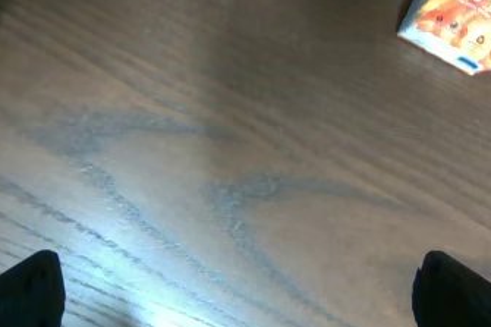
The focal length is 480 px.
What forward distance along the tool axis separates the fingertips from the small orange tissue pack? Measure in cm. Digits only.
17.4
aim check on the small orange tissue pack, tolerance 5 cm
no
